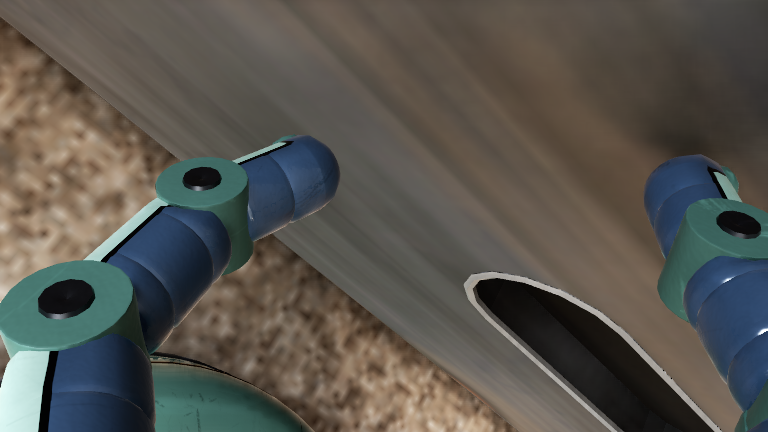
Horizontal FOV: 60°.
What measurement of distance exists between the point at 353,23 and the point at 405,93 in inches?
0.67

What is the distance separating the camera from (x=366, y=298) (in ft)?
0.840

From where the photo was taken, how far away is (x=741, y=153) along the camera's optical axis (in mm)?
95

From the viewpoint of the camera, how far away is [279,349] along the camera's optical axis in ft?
2.619

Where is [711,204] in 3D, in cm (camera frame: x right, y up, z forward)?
(3.9, 0.1, 8.0)

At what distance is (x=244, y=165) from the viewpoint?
0.082m

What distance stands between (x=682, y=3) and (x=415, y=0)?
0.128 ft

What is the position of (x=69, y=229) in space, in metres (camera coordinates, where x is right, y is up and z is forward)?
(-0.315, -0.014, 0.672)

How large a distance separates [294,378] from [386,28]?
29.14 inches

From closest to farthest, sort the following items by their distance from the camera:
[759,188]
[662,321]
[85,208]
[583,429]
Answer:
[759,188] < [662,321] < [583,429] < [85,208]

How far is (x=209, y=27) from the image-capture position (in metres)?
0.142

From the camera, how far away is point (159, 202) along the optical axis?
0.075 m

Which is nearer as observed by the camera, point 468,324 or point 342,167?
point 342,167

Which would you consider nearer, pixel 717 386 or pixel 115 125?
pixel 717 386

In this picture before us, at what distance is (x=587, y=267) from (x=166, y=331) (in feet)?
0.338

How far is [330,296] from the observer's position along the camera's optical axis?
2.759 ft

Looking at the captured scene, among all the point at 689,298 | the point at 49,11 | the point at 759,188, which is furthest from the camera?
the point at 49,11

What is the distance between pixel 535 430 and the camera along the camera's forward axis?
11.71 inches

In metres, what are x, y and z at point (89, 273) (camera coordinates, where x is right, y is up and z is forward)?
(-0.028, -0.005, 0.064)

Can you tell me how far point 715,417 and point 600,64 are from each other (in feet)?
0.424

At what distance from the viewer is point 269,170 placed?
0.082 m

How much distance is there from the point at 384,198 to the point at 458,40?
0.070m

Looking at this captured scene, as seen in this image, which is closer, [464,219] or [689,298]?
[689,298]
